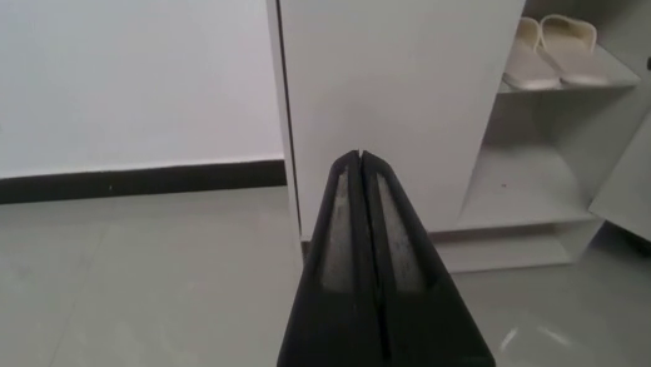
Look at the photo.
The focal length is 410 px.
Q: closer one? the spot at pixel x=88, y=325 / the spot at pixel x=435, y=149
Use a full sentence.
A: Comparing the spot at pixel x=88, y=325 and the spot at pixel x=435, y=149, the smaller distance from the camera belongs to the spot at pixel x=435, y=149.
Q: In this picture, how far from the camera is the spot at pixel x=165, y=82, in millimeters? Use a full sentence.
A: From where the picture was taken, the spot at pixel x=165, y=82 is about 672 millimeters away.
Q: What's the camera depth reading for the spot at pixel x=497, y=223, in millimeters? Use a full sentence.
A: The spot at pixel x=497, y=223 sits 623 millimeters from the camera.
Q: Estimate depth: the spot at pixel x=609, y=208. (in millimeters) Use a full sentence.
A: The range from the camera to the spot at pixel x=609, y=208 is 601 millimeters.
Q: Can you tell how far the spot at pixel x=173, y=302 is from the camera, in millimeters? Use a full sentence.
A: The distance from the camera to the spot at pixel x=173, y=302 is 671 millimeters.
